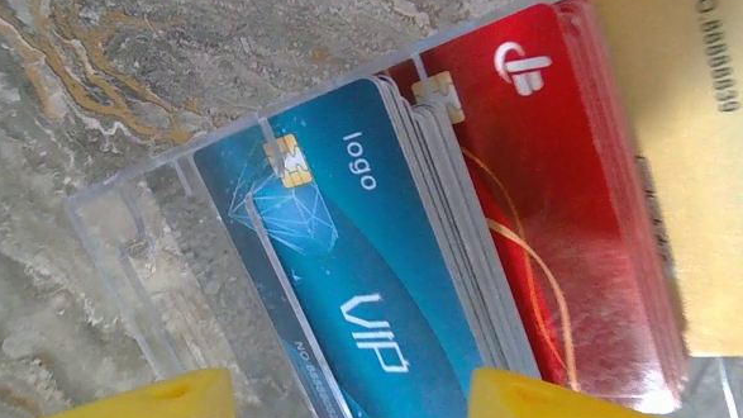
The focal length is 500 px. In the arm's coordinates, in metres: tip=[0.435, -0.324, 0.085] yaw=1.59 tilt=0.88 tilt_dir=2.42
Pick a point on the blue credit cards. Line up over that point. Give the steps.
Blue credit cards: at (365, 297)
Spot straight below the gripper: (208, 356)
Error right in the picture ≈ 0.012 m
Error up in the picture ≈ 0.018 m
Picture right, in the arm's axes = (cos(yaw), sin(yaw)) = (cos(1.59), sin(1.59)) = (-0.019, 1.000)
Picture up, in the arm's axes = (-sin(yaw), cos(yaw)) = (-1.000, -0.019)
Move = error right × picture right + error up × picture up = 0.012 × (-0.019, 1.000) + 0.018 × (-1.000, -0.019) = (-0.018, 0.012) m
Target = tip + move = (0.435, -0.324) + (-0.018, 0.012) = (0.417, -0.312) m
Distance to move = √((-0.018)² + 0.012²) = 0.022 m
Lined up already (within 0.02 m)? 0.022 ≥ 0.02, so no
